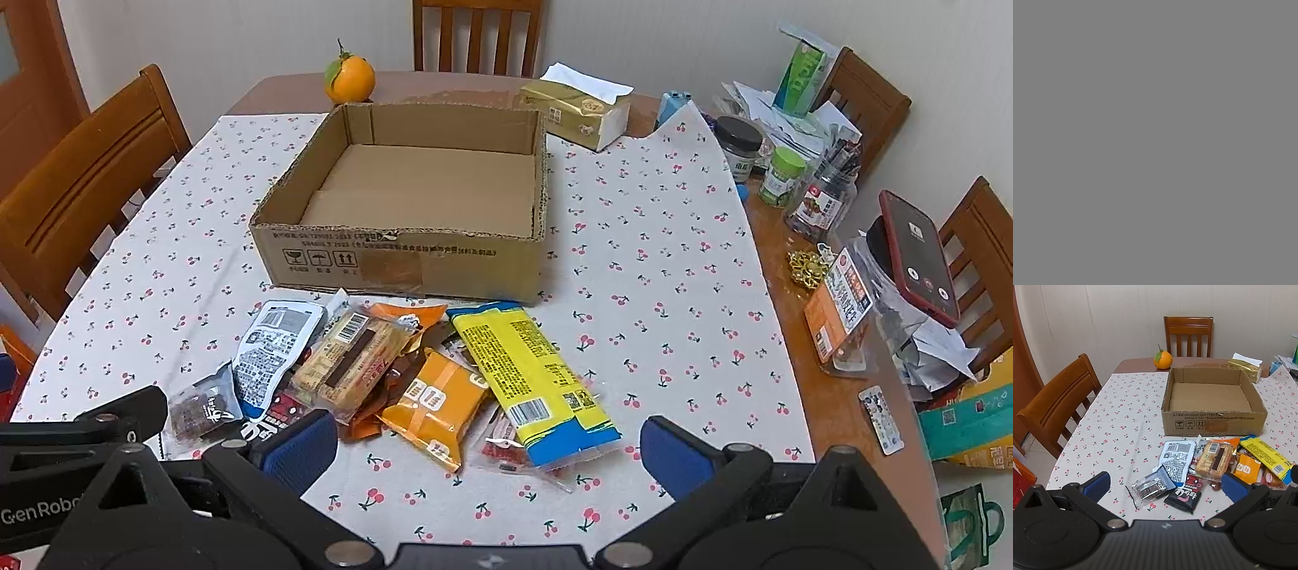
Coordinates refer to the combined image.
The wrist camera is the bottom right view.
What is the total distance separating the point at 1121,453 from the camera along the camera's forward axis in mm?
398

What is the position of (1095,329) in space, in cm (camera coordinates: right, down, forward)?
(-56.2, -89.4, 130.0)

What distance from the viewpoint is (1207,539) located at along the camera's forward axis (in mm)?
47

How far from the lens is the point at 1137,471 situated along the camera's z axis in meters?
0.36

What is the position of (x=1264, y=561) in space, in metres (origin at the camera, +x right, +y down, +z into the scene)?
(0.033, 0.041, 0.032)

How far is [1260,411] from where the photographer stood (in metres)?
0.37

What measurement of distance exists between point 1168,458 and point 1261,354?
4.773 feet

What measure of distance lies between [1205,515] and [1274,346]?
1.57 metres

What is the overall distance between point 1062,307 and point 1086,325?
33.7cm

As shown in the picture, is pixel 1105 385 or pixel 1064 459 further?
pixel 1105 385

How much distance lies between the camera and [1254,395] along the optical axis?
410 mm

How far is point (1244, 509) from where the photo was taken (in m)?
0.06

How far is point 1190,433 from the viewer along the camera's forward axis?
15.90 inches

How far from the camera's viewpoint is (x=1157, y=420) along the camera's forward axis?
1.532ft

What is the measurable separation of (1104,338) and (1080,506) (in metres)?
1.61

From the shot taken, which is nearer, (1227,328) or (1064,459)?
(1064,459)

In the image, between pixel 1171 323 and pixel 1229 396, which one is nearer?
pixel 1229 396
